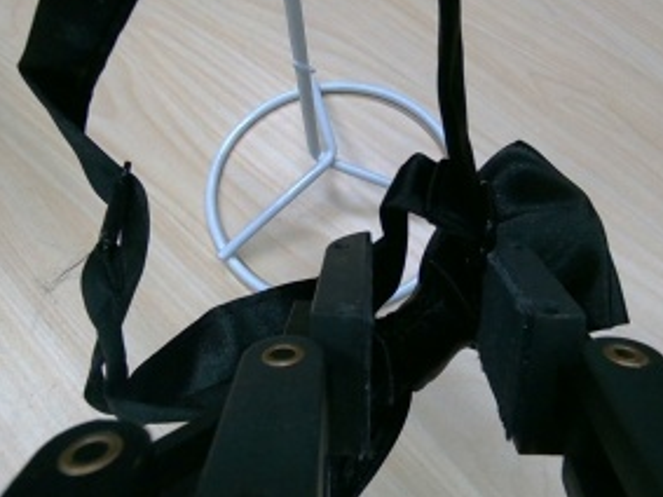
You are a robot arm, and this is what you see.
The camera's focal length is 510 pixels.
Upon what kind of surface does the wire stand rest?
The stand rests on a light-coloured surface with a wood-grain appearance.
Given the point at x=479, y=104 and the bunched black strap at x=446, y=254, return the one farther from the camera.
the point at x=479, y=104
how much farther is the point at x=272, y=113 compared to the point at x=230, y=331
18.7 centimetres
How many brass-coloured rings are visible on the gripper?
Three rings
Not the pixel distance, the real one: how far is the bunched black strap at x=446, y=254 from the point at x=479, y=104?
21.7 centimetres
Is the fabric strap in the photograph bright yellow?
No, it is black.
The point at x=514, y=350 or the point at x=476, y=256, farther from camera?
the point at x=476, y=256
